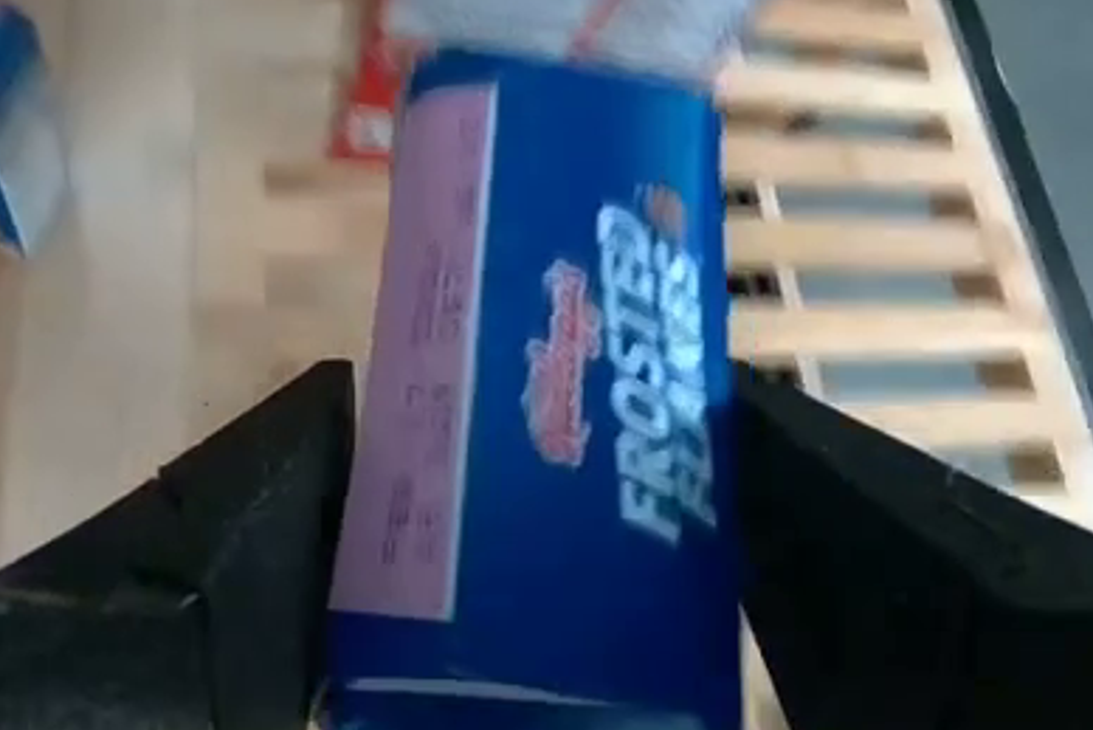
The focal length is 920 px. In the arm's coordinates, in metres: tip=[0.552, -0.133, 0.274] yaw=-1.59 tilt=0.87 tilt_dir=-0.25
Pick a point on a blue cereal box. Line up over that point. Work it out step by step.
Blue cereal box: at (559, 393)
Spot straight below the gripper: (544, 390)
Offset right in the image ≈ -0.006 m
Offset up in the image ≈ -0.007 m
Image right, in the arm's axes = (cos(yaw), sin(yaw)) = (cos(-1.59), sin(-1.59)) = (-0.019, -1.000)
Image up, in the arm's axes = (-sin(yaw), cos(yaw)) = (1.000, -0.019)
Move = offset right × image right + offset up × image up = -0.006 × (-0.019, -1.000) + (-0.007) × (1.000, -0.019) = (-0.007, 0.006) m
Target = tip + move = (0.552, -0.133) + (-0.007, 0.006) = (0.545, -0.127) m
Distance to move = √((-0.007)² + 0.006²) = 0.009 m
Lined up before the move (within 0.02 m)? 0.009 < 0.02, so yes
